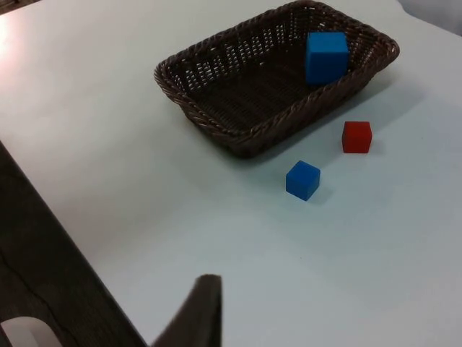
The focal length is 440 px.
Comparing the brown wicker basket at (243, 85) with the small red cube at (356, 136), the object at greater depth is the brown wicker basket.
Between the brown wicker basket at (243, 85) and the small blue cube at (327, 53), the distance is 0.12 m.
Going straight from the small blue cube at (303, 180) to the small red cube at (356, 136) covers 0.10 m.
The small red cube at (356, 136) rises 0.03 m from the tabletop.
